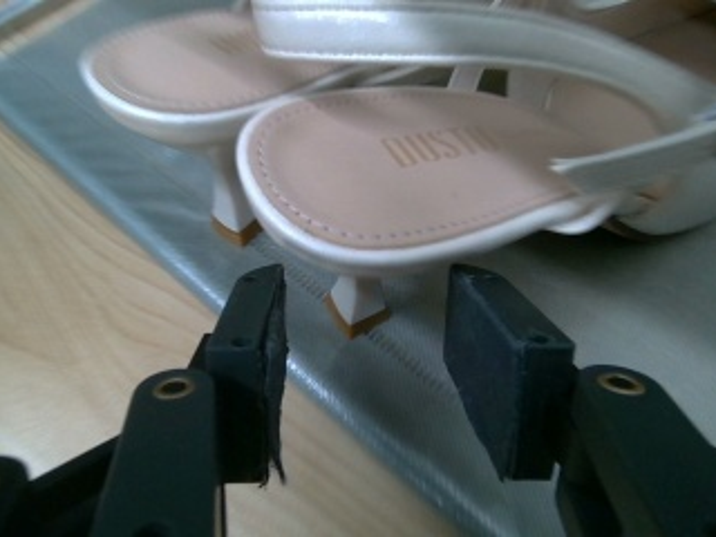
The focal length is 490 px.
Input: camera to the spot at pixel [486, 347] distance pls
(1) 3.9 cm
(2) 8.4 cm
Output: 2
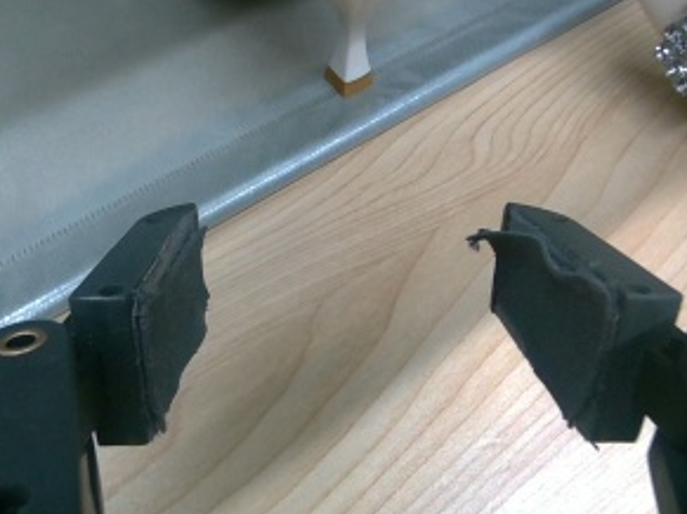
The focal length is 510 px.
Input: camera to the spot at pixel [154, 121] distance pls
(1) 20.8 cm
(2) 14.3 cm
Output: 1
